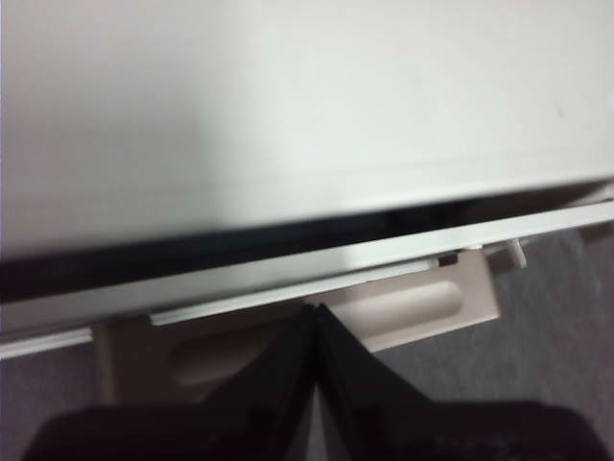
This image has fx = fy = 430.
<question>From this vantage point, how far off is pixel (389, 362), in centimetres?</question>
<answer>33.0 cm</answer>
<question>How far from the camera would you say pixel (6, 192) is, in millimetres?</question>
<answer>114 mm</answer>
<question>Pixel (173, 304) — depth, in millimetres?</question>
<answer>108 mm</answer>
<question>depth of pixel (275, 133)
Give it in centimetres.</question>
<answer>13.5 cm</answer>
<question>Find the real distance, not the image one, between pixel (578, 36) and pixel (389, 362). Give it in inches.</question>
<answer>9.5 in</answer>
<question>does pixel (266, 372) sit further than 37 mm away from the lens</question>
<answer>Yes</answer>
